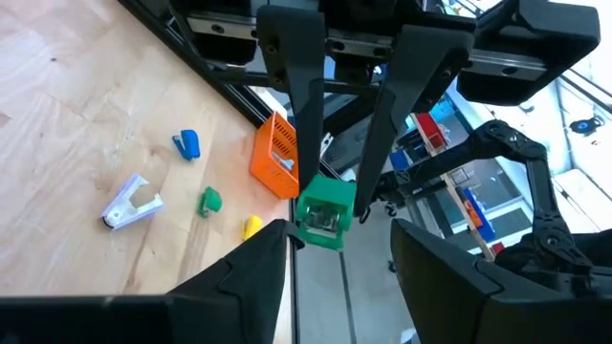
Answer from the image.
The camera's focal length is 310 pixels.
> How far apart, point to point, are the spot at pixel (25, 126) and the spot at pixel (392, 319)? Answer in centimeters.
My estimate is 313.4 cm.
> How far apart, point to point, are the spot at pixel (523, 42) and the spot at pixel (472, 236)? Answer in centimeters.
My estimate is 364.7 cm.
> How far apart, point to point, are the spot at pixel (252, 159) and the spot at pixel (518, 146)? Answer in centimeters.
My estimate is 53.3 cm.
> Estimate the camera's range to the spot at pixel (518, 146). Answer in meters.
0.625 m.
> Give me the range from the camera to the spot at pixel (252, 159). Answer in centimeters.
It's roughly 53.7 cm from the lens.
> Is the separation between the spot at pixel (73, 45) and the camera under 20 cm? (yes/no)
no
